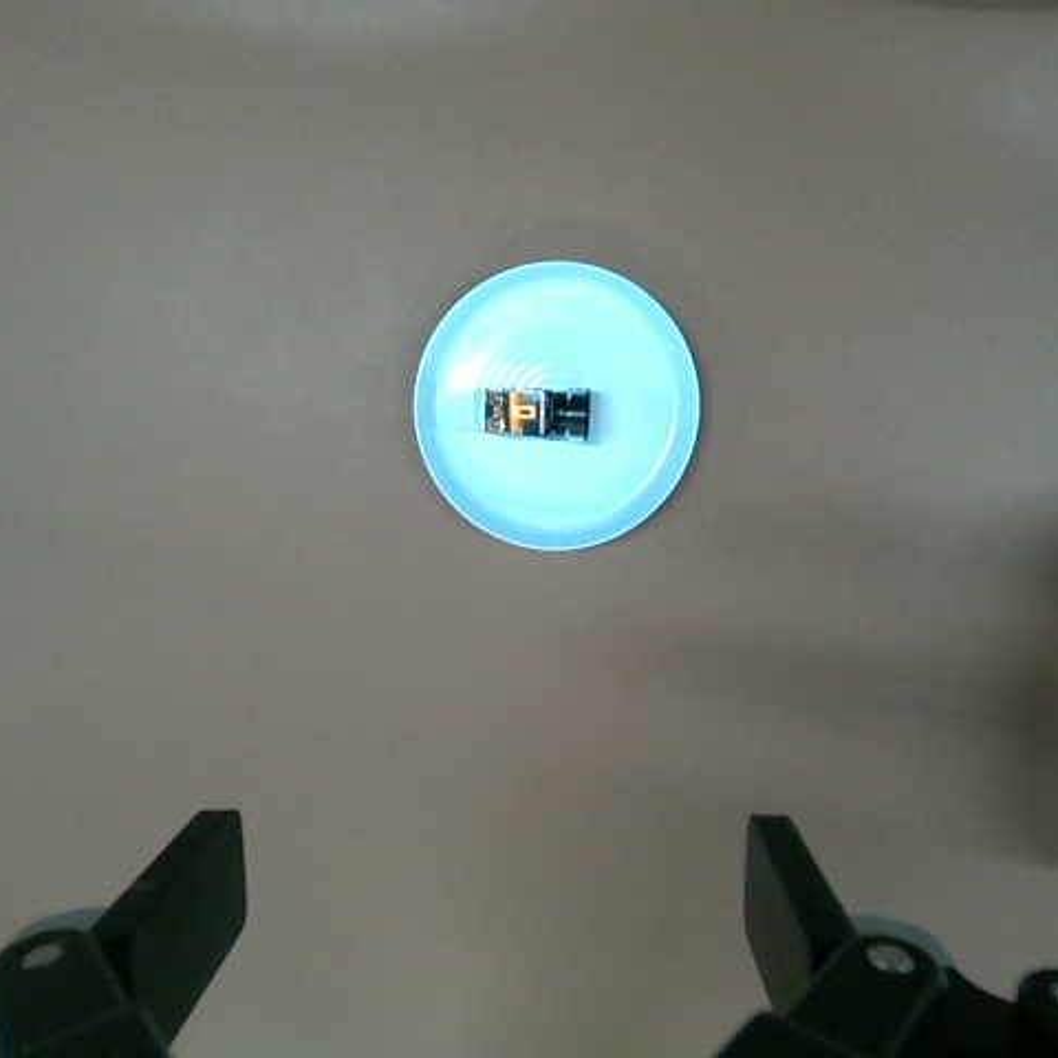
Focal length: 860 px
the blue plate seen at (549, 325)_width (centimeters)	18.6
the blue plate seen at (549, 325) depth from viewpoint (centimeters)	56.1
